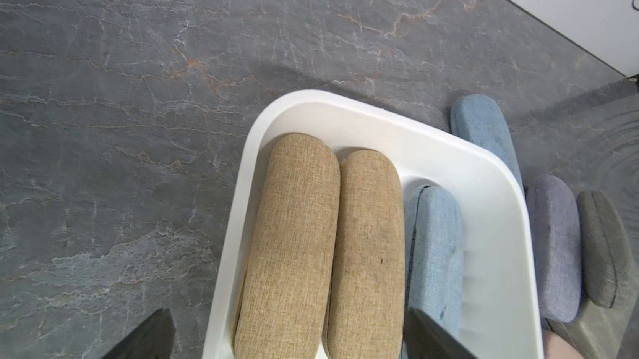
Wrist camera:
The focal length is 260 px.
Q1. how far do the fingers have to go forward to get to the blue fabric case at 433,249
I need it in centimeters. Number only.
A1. 10.5

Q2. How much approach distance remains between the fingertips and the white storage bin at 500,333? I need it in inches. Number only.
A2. 2.9

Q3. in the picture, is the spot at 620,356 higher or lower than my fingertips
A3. lower

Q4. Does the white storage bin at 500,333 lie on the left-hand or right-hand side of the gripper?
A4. right

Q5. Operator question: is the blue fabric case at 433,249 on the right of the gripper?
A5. yes

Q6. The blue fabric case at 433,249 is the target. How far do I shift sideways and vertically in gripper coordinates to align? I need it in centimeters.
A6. right: 12.3, then down: 6.6

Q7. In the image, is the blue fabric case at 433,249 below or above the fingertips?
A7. above

